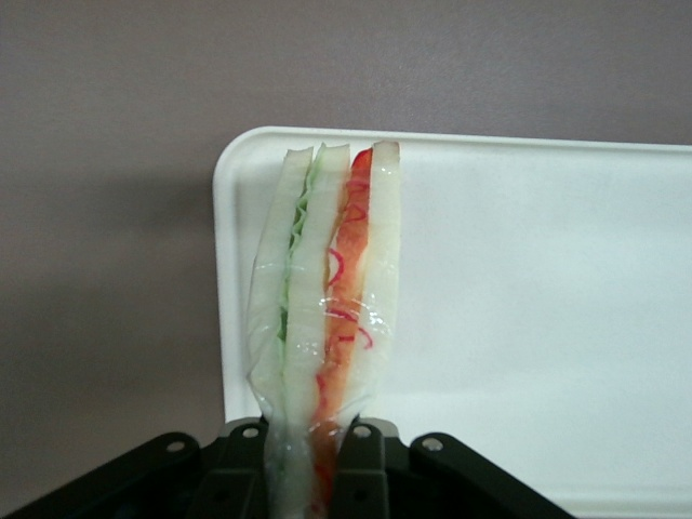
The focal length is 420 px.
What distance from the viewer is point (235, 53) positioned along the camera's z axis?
230 millimetres

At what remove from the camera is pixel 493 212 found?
258 millimetres

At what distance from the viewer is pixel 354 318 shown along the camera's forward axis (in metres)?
0.133

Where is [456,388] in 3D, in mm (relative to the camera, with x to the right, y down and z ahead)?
(75, 86, 291)

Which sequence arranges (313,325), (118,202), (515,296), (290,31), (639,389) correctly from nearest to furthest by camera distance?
(313,325) → (290,31) → (118,202) → (515,296) → (639,389)

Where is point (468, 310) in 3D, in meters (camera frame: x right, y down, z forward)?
(0.079, 0.030, 0.276)

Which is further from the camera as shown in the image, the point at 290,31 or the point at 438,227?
the point at 438,227

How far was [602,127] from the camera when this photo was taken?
24.7 cm

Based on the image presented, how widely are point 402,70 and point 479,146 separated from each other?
2.45 inches

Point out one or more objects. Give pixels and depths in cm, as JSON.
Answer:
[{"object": "sandwich", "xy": [324, 323], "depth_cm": 13.4}, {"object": "tray", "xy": [541, 323], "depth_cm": 28.0}]

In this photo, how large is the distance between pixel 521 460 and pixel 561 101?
0.250m

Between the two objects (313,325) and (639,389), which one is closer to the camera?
(313,325)

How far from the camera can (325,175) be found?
15.6cm

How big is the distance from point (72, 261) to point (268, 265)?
181mm

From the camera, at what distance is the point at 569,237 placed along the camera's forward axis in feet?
0.866

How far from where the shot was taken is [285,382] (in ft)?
0.424

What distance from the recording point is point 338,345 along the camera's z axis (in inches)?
5.15

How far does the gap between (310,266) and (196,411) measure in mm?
205
